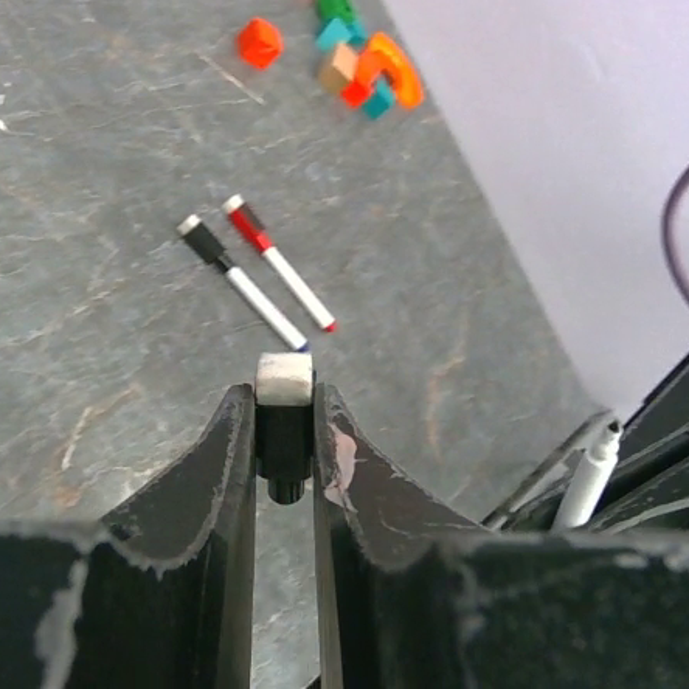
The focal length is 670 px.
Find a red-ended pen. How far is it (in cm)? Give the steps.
Position in the image: (244, 219)
Opposite edges: (228, 199), (329, 331)
Span in pixels = √((329 - 228)² + (331 - 199)²) = 166 px
Real span ≈ 11.2 cm
Distance = focal length × real span / span in pixels = 670 × 11.2 / 166 = 45.2 cm
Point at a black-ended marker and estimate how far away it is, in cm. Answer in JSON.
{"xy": [194, 231], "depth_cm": 40.5}
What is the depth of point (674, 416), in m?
0.241
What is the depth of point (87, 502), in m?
0.298
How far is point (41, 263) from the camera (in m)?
0.334
